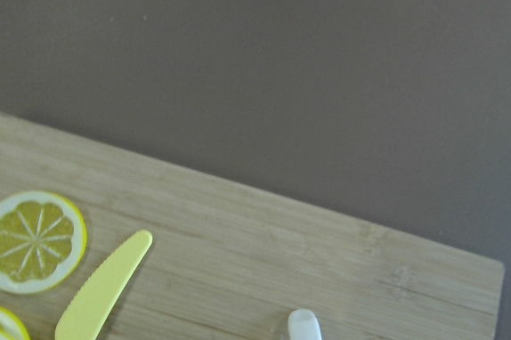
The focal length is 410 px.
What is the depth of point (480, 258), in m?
0.26
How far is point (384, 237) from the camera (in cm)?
25.4
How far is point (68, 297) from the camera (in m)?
0.23
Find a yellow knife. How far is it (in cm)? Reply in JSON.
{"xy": [84, 318], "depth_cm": 22.3}
